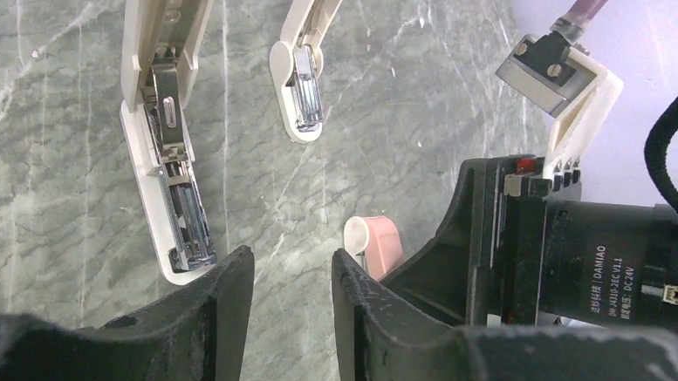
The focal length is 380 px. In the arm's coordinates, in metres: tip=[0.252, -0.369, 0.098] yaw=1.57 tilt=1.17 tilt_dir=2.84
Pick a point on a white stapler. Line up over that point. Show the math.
White stapler: pixel (296, 56)
Spot straight below the gripper: (210, 263)
Error right in the image ≈ 0.038 m
Error up in the image ≈ 0.133 m
Image right, in the arm's axes = (cos(yaw), sin(yaw)) = (cos(1.57), sin(1.57)) = (0.001, 1.000)
Image up, in the arm's axes = (-sin(yaw), cos(yaw)) = (-1.000, 0.001)
Move = error right × image right + error up × image up = 0.038 × (0.001, 1.000) + 0.133 × (-1.000, 0.001) = (-0.133, 0.038) m
Target = tip + move = (0.252, -0.369) + (-0.133, 0.038) = (0.119, -0.331) m
Distance to move = √((-0.133)² + 0.038²) = 0.138 m
Lined up to begin with (within 0.02 m)? 0.138 ≥ 0.02, so no
